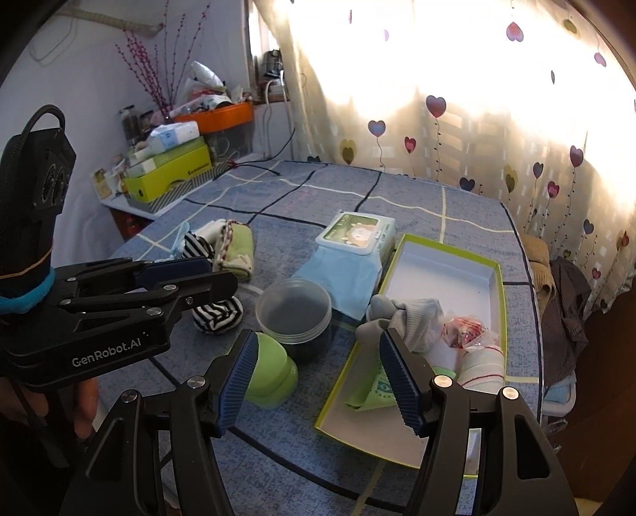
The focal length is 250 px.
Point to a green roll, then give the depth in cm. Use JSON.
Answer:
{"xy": [236, 249], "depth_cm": 33.4}

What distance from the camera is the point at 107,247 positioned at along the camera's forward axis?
2.958ft

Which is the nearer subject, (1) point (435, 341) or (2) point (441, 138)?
(1) point (435, 341)

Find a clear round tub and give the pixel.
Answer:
[295,313]

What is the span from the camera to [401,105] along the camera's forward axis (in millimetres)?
519

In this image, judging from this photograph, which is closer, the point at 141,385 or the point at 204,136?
the point at 141,385

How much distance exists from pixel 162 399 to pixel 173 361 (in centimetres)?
21.1

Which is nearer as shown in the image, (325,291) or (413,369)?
(413,369)

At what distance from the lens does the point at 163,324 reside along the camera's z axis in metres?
0.086

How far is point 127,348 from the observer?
0.237ft

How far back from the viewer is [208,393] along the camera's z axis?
2.78 inches

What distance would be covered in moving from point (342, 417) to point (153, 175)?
72.5 cm

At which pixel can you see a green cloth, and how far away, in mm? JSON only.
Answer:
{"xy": [373, 390], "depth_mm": 189}

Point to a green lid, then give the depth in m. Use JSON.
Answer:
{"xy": [270, 375], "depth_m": 0.169}

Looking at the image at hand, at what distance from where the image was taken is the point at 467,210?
1.483 ft

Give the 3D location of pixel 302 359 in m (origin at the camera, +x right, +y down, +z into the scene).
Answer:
(-0.015, 0.091, 0.235)

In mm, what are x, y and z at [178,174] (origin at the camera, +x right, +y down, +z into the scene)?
(-427, -293, 624)

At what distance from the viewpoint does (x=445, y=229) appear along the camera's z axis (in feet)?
1.279

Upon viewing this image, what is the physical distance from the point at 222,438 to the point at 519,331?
35.4 centimetres

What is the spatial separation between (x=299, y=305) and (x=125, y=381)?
0.793 feet

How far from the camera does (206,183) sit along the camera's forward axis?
0.661m

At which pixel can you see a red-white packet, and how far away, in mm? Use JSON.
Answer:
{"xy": [467, 326], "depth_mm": 196}

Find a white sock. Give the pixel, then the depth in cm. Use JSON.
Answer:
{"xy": [480, 367], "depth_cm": 16.5}
